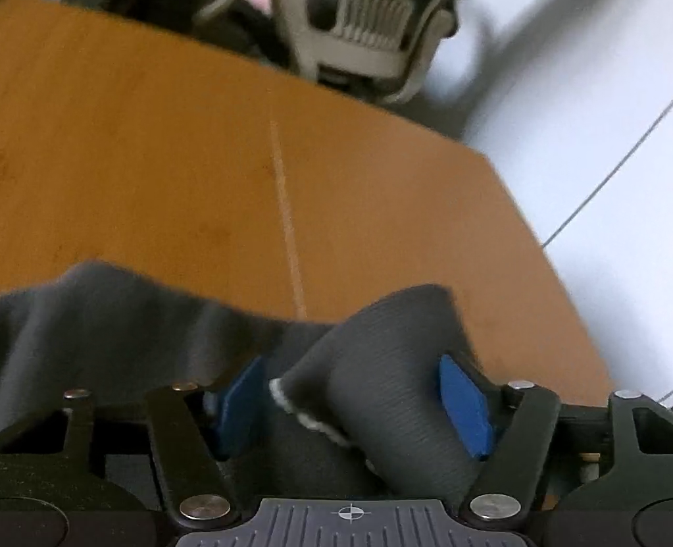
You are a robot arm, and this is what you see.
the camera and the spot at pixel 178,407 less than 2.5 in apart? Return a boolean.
false
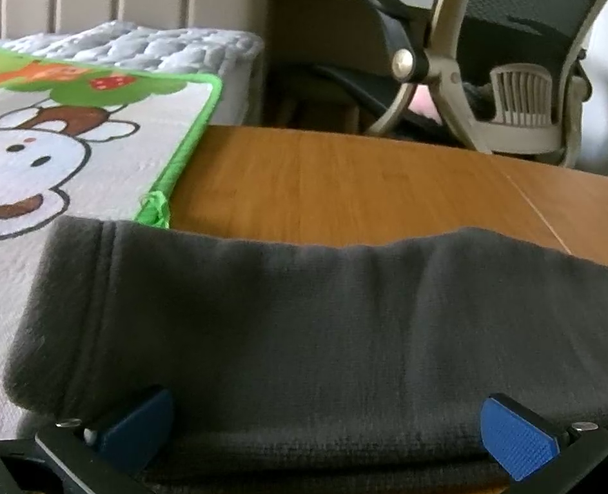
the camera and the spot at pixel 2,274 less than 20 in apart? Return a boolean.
true
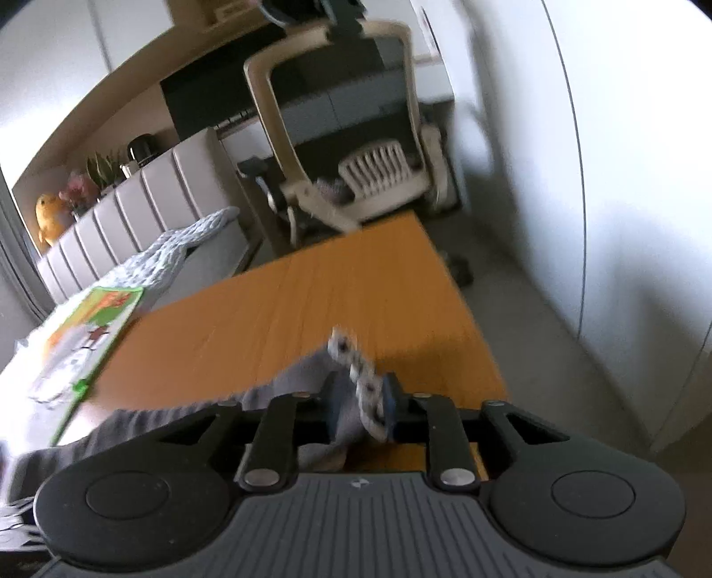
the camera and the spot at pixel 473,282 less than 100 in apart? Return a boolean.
true
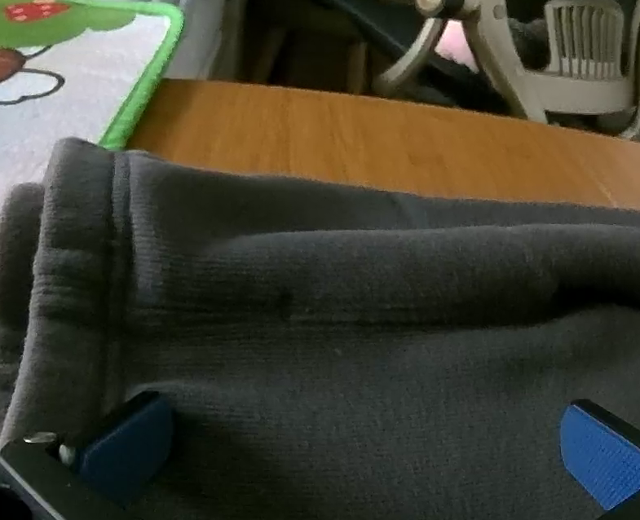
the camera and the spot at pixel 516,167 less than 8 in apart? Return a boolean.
false
